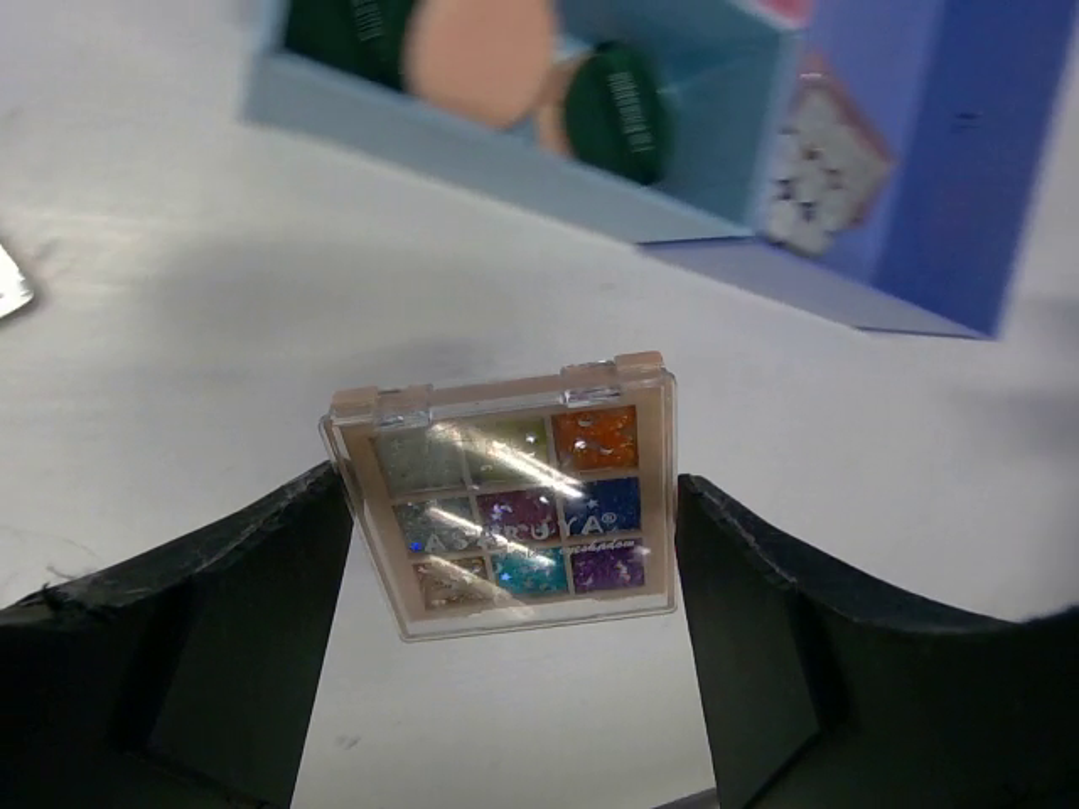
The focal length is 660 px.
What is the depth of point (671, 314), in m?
0.314
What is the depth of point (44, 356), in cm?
20.5
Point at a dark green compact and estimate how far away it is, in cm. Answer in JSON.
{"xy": [616, 113], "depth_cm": 25.3}
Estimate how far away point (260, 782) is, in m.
0.101
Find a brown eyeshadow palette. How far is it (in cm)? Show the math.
Location: (511, 501)
Opposite edges: (357, 519), (674, 479)
Apparent size = √((674 − 357)² + (519 − 479)²) = 320 px
True size ≈ 6.8 cm
Distance = focal length × true size / apparent size = 660 × 6.8 / 320 = 14.0 cm
